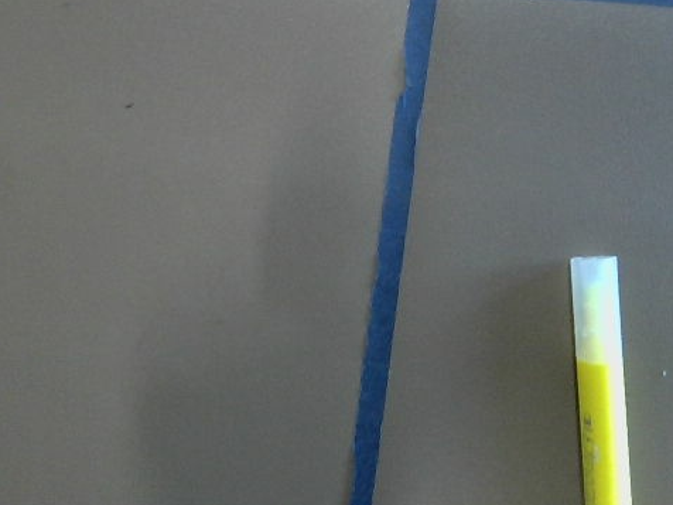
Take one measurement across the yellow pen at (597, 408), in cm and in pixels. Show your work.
True size ≈ 1.6 cm
Endpoints: (579, 410), (626, 407)
Apparent size = sqrt((626 - 579)^2 + (410 - 407)^2) = 47 px
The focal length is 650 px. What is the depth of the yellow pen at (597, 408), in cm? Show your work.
Distance = focal length * true size / apparent size = 650 * 1.6 / 47 = 22.1 cm
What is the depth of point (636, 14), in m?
0.235
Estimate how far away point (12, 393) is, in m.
0.263
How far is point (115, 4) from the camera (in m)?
0.257
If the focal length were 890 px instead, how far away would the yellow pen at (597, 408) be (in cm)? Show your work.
Distance = focal length * true size / apparent size = 890 * 1.6 / 47 = 30.3 cm
